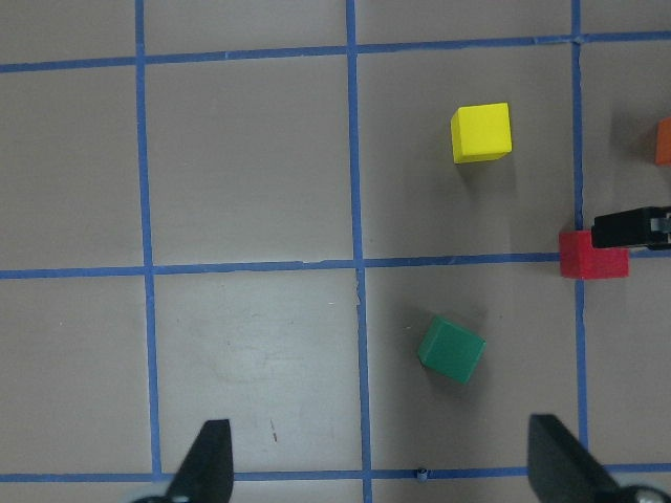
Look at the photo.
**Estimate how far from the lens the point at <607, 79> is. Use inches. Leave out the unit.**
20.9

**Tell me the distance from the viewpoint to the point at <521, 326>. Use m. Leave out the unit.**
0.540

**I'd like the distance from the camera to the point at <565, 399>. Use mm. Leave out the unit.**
539

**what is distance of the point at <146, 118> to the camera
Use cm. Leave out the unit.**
55.6

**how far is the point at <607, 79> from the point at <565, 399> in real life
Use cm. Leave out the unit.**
35.7

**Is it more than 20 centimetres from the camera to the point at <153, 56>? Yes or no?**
Yes

